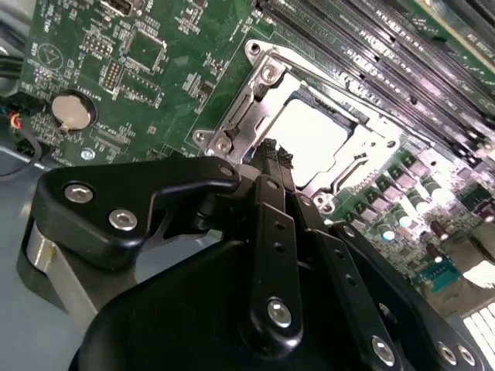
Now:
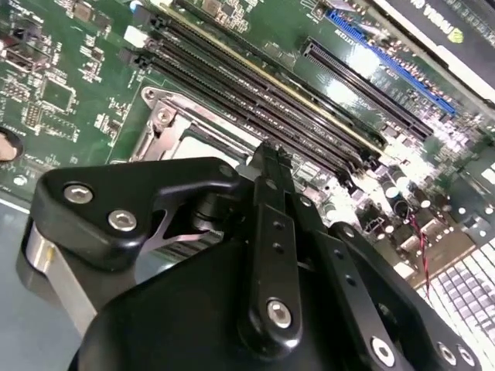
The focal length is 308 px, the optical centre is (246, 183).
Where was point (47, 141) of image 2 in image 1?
[125, 106]
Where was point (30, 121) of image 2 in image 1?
[109, 83]
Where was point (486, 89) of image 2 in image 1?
out of view
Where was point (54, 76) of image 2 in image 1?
[145, 27]
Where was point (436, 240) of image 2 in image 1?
out of view
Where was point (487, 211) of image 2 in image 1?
out of view
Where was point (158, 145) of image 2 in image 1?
[258, 111]
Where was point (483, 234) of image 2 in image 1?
out of view
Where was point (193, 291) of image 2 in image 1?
on the gripper
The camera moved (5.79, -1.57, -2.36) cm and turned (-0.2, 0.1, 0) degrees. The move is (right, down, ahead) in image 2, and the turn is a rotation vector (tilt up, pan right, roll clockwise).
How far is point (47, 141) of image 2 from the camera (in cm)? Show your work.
Same point in image 1: (125, 106)
Lens distortion: small
Corrected for the turn = (125, 106) rotated by (0.2, -0.1, 0) degrees = (124, 105)
Parallax in x = 124 − 47 = 77 px
Pixels from centre = 124 − 246 = -122 px
Depth = (focal length × move right − pixels from centre × move ahead) ÷ parallax = (308 × 5.79 − (-122) × (-2.36)) ÷ 77 = (1783.32 − 287.92) ÷ 77 = 1495.4 ÷ 77 = 19.4 cm
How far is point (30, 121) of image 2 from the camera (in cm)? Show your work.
Same point in image 1: (109, 83)
Lens distortion: small
Corrected for the turn = (109, 83) rotated by (0.2, -0.1, 0) degrees = (108, 82)
Parallax in x = 108 − 30 = 78 px
Pixels from centre = 108 − 246 = -138 px
Depth = (focal length × move right − pixels from centre × move ahead) ÷ parallax = (308 × 5.79 − (-138) × (-2.36)) ÷ 78 = (1783.32 − 325.68) ÷ 78 = 1457.64 ÷ 78 = 18.7 cm
